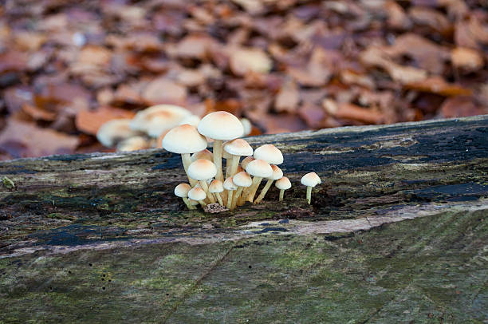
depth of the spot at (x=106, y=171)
45.1 centimetres

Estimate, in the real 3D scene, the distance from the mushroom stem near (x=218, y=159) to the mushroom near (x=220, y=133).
4.1 centimetres

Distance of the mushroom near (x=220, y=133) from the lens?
38.1 centimetres

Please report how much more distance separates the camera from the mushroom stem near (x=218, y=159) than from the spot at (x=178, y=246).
7.2 centimetres

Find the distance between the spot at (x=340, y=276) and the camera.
34.3 centimetres

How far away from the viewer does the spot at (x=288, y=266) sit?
34.5 centimetres

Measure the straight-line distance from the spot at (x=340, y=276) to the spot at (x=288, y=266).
3.2 centimetres

